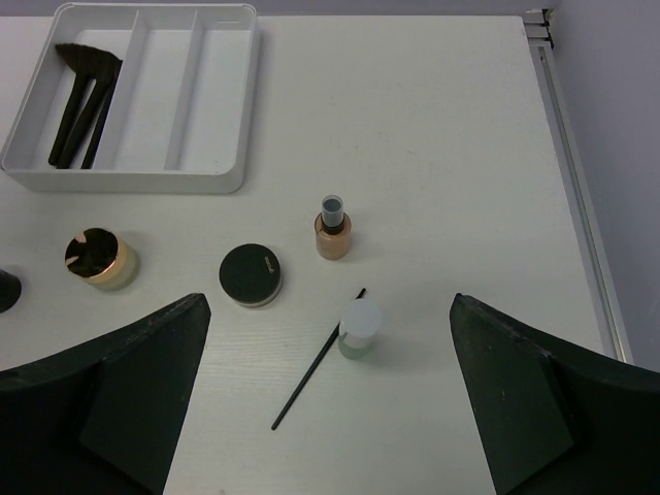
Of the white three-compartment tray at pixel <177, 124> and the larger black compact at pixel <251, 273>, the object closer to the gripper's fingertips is the larger black compact.
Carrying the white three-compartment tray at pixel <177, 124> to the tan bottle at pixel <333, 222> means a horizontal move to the right in the frame.
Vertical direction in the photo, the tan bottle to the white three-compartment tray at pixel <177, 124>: up.
